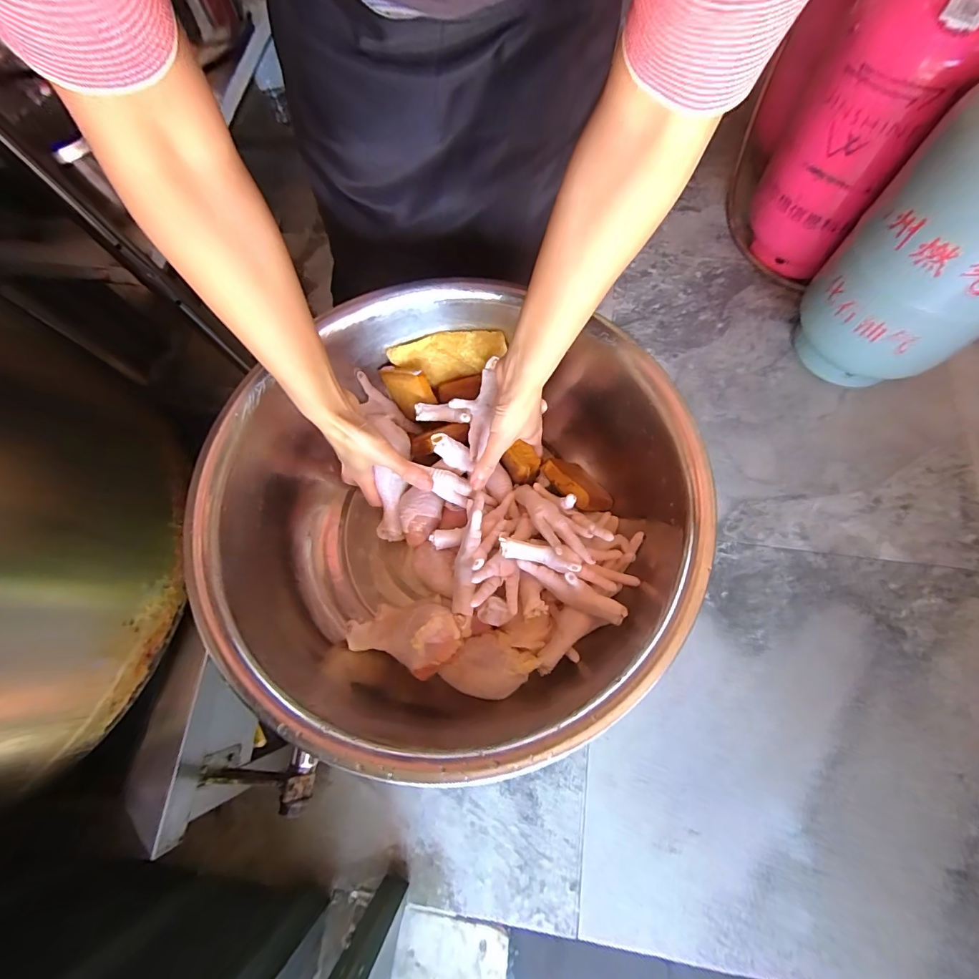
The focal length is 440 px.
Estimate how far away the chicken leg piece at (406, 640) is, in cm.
42.5
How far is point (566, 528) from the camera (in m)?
0.425
